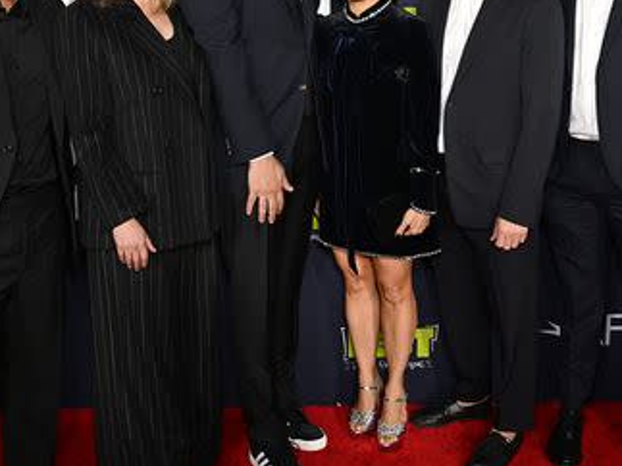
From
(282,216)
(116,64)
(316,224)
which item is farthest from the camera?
(316,224)

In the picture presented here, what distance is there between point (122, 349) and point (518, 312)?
1.29m

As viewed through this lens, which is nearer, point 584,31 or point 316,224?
point 584,31

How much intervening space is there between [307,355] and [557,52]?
155 centimetres

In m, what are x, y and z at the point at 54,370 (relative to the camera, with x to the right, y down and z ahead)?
(-0.75, 0.40, 2.58)

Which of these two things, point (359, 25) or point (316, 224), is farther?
point (316, 224)

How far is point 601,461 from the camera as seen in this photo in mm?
3009

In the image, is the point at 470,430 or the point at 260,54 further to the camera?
the point at 470,430

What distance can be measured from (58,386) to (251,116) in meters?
0.99

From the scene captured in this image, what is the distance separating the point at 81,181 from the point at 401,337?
4.15 feet

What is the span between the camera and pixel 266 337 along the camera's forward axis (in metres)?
2.80

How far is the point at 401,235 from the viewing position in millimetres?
2798

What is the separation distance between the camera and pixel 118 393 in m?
2.53

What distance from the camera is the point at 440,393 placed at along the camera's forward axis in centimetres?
349

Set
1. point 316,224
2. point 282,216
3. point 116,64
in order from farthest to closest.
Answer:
point 316,224
point 282,216
point 116,64

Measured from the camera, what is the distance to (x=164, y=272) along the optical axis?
2496 mm

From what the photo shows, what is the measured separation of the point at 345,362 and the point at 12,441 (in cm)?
132

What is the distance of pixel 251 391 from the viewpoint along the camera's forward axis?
2.84 metres

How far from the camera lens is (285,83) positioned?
2.58 m

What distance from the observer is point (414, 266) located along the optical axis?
3.36 metres

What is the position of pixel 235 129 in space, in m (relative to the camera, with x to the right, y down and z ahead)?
(-0.22, -0.30, 2.50)

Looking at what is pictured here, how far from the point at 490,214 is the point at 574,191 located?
32cm

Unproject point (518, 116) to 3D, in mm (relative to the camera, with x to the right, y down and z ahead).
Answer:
(651, -365, 2652)
